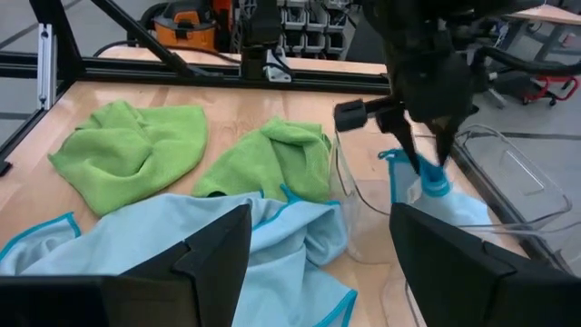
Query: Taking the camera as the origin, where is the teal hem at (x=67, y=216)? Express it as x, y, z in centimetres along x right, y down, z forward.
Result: (-26.3, 6.0, 34.0)
